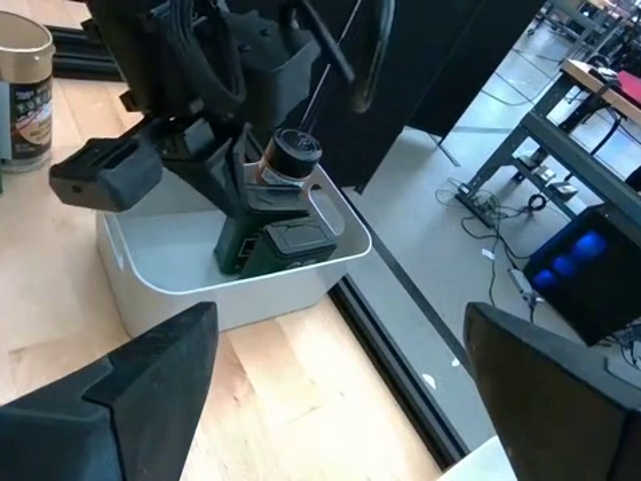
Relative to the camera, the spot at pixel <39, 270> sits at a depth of 12.0 inches.
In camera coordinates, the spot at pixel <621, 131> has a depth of 107.2 inches.
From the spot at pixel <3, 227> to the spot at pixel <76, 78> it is 9.0 inches.
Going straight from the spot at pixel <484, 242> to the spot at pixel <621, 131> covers 49.7 inches.
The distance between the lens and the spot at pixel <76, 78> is 18.3 inches.
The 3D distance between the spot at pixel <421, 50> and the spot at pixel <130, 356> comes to 66.0 inches.
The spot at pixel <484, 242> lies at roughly 91.2 inches from the camera.
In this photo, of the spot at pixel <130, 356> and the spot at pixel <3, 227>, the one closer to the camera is the spot at pixel <130, 356>.
